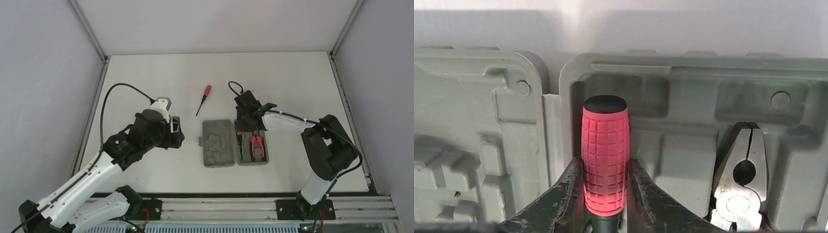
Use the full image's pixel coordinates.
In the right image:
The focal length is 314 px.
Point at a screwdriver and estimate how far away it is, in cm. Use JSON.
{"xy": [605, 147], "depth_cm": 13.4}
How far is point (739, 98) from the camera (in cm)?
13.9
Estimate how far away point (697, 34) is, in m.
0.142
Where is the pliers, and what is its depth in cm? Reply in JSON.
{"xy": [743, 182], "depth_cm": 14.4}
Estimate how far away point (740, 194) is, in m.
0.145
